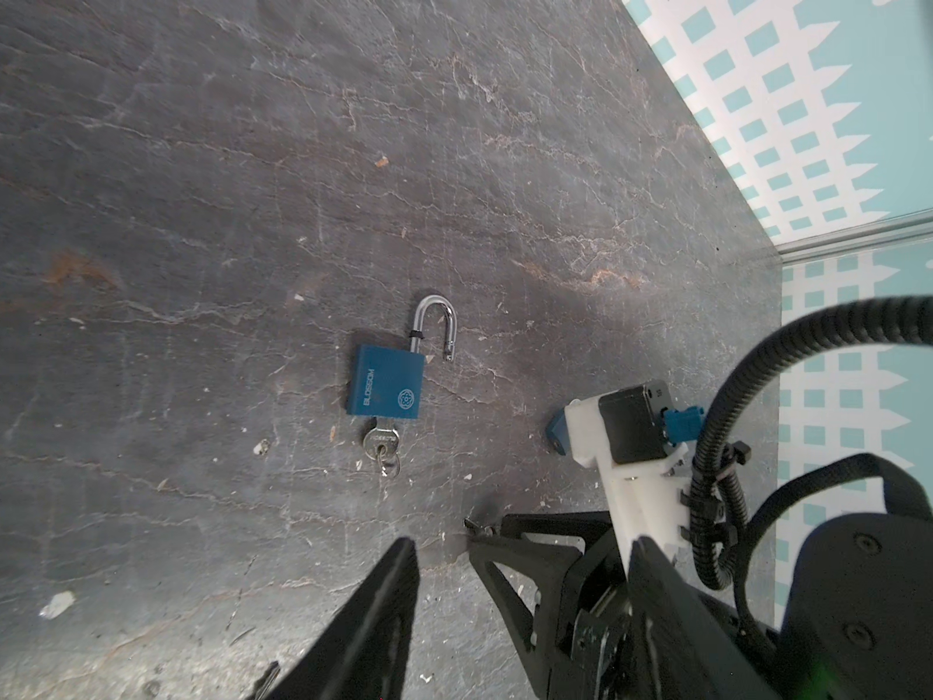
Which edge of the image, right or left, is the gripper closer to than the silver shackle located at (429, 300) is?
Right.
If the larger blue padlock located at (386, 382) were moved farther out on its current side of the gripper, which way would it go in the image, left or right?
Left.
